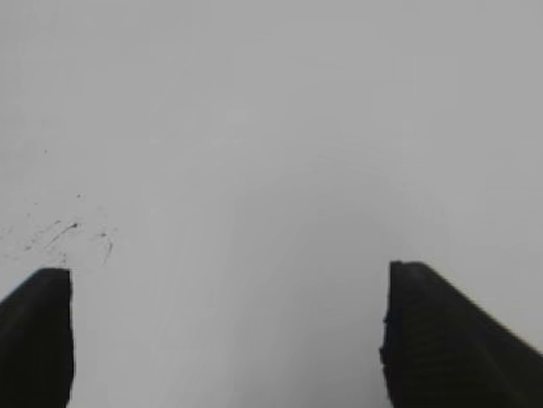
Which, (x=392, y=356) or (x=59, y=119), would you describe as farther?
(x=59, y=119)

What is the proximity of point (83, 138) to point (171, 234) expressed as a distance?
0.340ft

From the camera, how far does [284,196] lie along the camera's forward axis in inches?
16.00

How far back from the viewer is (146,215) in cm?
40.2

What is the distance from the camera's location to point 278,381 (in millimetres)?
343

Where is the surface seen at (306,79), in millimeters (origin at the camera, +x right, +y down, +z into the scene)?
(25, -89, 461)

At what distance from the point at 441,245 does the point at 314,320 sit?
88 millimetres

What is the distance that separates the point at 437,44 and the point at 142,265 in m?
0.267

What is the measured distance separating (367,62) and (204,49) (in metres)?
0.122

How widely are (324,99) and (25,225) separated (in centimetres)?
21.6

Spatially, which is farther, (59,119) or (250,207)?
(59,119)

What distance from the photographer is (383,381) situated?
34.2 cm

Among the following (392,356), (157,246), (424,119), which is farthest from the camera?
(424,119)

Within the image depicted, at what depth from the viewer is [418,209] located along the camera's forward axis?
0.398 m

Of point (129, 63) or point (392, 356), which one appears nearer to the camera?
point (392, 356)

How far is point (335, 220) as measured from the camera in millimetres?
396

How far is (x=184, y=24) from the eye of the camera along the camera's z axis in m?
0.498

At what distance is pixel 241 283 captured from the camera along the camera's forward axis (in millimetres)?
374

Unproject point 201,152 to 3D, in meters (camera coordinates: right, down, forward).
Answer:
(-0.047, -0.035, 0.428)

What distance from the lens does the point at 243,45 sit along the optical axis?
48.2 centimetres

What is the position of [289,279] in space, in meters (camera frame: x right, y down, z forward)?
(0.010, 0.044, 0.375)

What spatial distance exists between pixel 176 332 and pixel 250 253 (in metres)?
0.063

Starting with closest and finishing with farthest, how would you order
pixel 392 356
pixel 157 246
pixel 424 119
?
pixel 392 356 < pixel 157 246 < pixel 424 119
